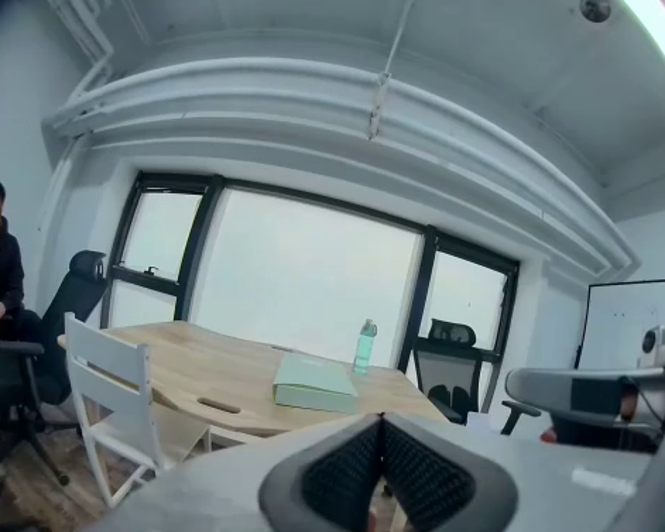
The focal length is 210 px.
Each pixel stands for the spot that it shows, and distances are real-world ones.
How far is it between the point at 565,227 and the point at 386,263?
144.8 cm

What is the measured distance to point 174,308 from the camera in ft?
4.72

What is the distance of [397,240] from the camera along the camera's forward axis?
1.56 metres

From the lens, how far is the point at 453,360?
107.6 centimetres

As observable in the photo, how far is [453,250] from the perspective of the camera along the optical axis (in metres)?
1.46

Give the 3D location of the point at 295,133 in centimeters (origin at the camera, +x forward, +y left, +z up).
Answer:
(130.2, 25.3, 84.9)

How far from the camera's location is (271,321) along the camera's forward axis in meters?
1.49

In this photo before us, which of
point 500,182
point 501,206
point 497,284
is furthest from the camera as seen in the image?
point 497,284

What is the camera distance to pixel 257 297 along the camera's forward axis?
152.2cm

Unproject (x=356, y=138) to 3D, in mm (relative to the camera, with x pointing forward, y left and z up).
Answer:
(1206, -120, 765)

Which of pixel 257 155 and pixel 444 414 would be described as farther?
pixel 257 155

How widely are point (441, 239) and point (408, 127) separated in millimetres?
830

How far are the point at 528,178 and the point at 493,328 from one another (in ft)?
3.90

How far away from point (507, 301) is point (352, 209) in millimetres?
1487

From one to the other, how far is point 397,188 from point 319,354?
1.24m

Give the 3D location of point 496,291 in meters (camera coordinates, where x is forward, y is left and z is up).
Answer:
(1.444, -1.360, -0.173)

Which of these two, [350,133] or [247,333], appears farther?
[247,333]

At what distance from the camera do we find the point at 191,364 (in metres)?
0.63

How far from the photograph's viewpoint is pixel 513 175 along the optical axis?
0.94 meters

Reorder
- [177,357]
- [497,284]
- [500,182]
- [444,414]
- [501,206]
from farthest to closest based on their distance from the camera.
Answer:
[497,284] → [501,206] → [500,182] → [177,357] → [444,414]

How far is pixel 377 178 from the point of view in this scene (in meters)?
1.29

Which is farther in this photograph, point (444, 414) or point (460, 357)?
point (460, 357)

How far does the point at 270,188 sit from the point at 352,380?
143.9 cm
